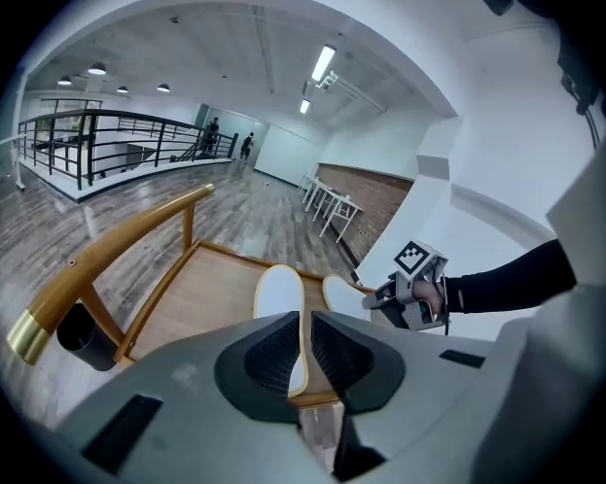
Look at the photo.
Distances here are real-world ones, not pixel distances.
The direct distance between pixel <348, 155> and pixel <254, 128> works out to 3.7 m.
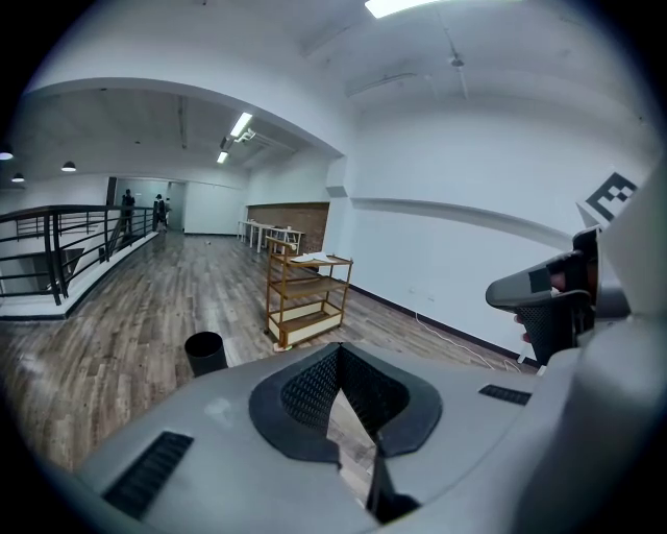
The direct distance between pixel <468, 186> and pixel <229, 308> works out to 2.9 m.
